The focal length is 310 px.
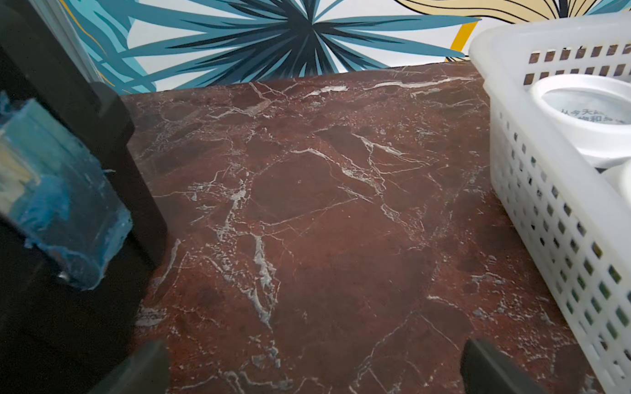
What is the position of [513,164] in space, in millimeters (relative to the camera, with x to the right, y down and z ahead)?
(125, -20, 194)

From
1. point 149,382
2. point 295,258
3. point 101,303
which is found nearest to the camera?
point 149,382

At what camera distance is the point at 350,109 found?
13.54 inches

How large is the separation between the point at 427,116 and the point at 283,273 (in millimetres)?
218

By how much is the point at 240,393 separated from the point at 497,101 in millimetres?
201

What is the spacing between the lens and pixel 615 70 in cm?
21.7

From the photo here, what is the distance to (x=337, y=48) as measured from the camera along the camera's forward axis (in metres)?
0.410

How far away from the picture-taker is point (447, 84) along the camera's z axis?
36.1 centimetres

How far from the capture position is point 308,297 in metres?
0.208

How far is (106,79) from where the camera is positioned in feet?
1.404

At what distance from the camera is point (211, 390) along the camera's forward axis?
0.178 meters

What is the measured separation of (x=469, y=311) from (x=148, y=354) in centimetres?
17.9

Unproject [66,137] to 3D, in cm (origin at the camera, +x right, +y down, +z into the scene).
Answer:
(-11.1, -2.5, 13.4)

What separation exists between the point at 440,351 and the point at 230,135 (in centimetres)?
26.5

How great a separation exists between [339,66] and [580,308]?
36.6 cm

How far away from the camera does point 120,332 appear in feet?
0.599

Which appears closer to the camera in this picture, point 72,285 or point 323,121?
point 72,285

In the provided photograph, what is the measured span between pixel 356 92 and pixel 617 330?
0.299m

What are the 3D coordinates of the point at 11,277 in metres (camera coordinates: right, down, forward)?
(-0.109, 0.027, 0.111)

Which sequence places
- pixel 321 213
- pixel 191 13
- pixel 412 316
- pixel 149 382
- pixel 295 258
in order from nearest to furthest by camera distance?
pixel 149 382, pixel 412 316, pixel 295 258, pixel 321 213, pixel 191 13

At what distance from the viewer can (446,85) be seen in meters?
0.359

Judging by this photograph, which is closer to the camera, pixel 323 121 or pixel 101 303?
pixel 101 303

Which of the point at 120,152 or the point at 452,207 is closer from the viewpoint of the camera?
the point at 120,152
